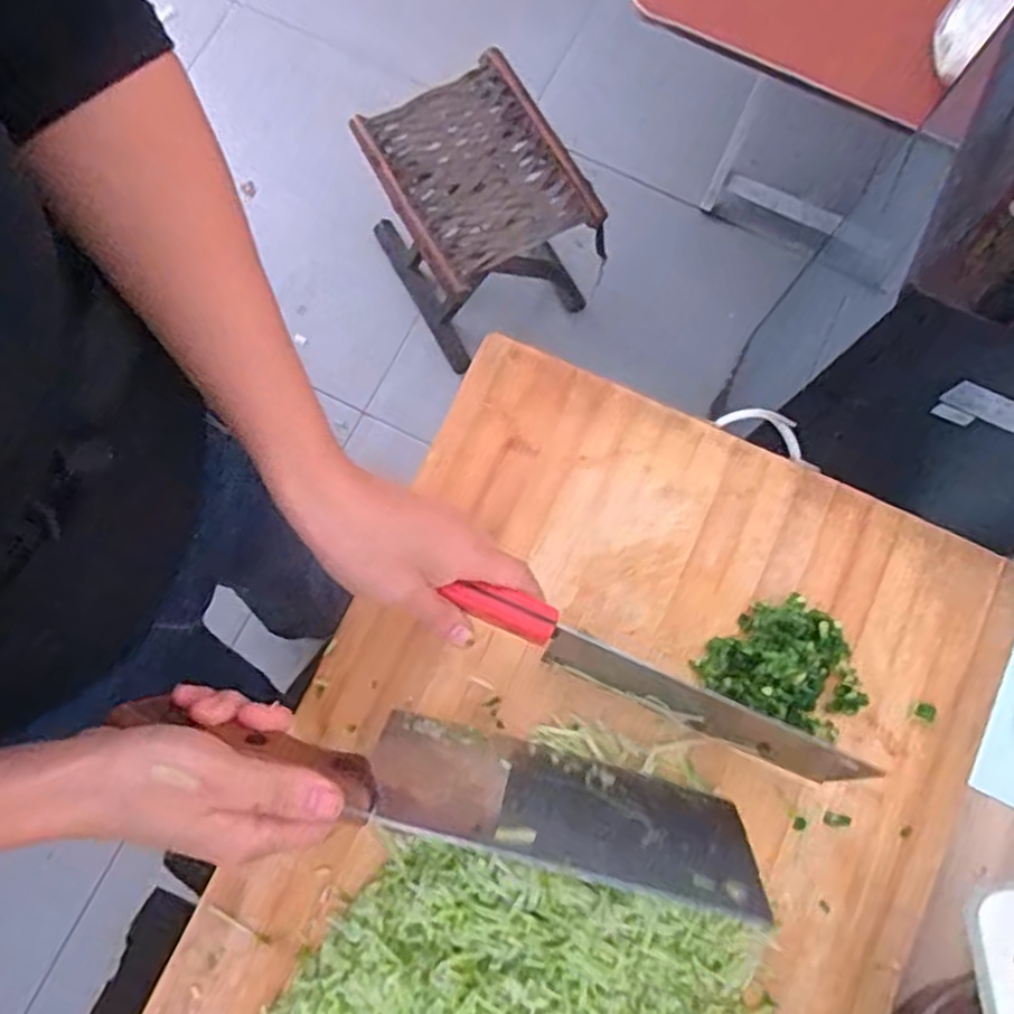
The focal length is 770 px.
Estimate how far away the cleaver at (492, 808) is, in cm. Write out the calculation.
Opposite edges: (211, 728), (759, 875)
True size ~ 27.4 cm
Size in pixels = sqrt((759 - 211)**2 + (875 - 728)**2) = 567 px
Depth = focal length * true size / size in pixels = 770 * 27.4 / 567 = 37.2 cm
